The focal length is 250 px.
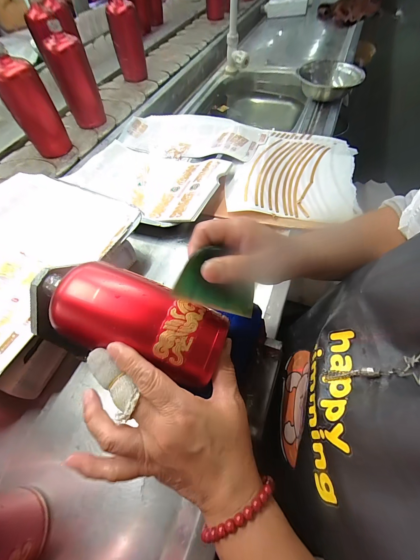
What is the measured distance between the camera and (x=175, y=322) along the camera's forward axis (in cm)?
22.1

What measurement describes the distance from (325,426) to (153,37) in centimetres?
169.6

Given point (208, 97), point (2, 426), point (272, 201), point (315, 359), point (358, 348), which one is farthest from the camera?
point (208, 97)

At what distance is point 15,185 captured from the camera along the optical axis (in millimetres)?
457

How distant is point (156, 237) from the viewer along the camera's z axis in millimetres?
455

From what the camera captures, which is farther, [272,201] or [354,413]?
[272,201]

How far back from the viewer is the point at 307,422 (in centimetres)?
21.6

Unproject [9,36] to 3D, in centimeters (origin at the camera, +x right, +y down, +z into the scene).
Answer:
(-104.9, -127.0, 130.6)

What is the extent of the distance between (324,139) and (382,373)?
1.860ft

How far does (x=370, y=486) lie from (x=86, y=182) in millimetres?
624

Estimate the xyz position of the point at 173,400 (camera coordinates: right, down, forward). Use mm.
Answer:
(-28, 93, 192)

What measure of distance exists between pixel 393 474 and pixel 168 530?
0.21 metres

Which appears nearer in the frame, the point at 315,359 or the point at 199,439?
the point at 199,439

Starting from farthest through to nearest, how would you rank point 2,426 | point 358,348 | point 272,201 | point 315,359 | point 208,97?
1. point 208,97
2. point 272,201
3. point 2,426
4. point 315,359
5. point 358,348

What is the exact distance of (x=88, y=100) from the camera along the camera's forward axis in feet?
2.00

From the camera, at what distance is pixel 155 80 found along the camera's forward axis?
842mm

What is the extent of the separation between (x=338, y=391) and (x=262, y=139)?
550 millimetres

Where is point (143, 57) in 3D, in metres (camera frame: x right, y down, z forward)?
(-0.206, -0.686, 0.774)

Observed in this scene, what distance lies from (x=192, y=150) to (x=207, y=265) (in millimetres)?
479

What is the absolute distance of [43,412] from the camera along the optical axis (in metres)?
0.31

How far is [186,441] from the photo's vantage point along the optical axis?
0.608ft

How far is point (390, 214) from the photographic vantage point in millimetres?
303
